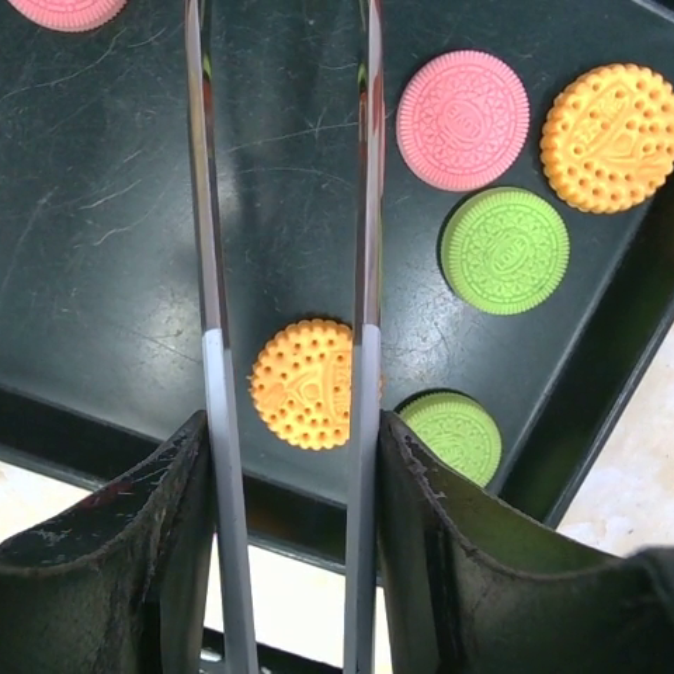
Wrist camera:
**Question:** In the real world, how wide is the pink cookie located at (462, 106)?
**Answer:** 0.044 m

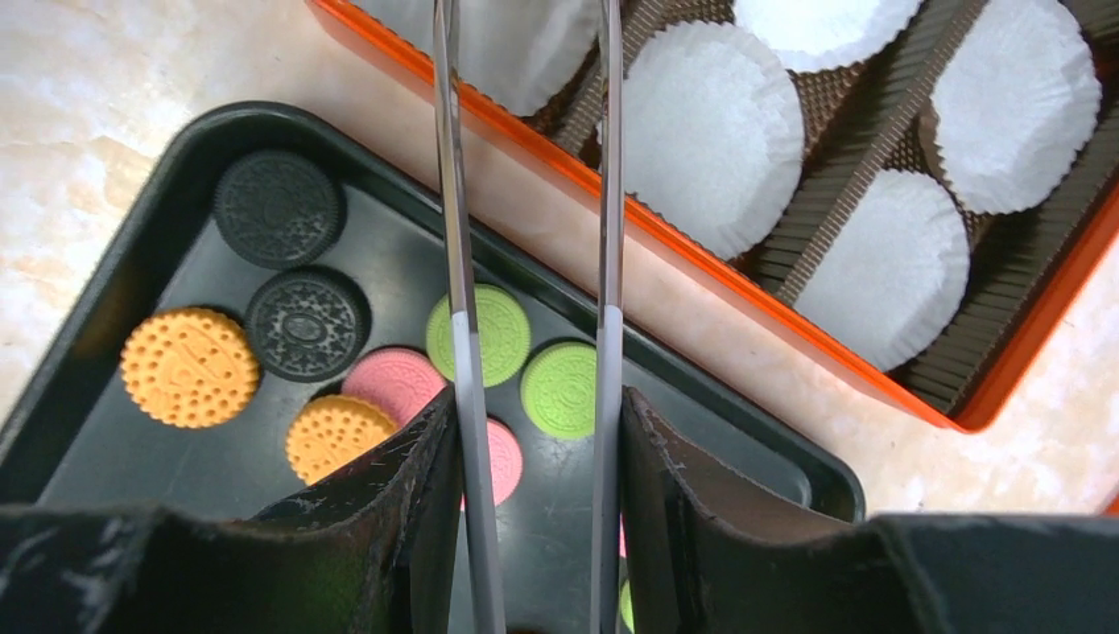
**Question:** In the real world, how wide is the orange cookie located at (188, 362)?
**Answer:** 0.049 m

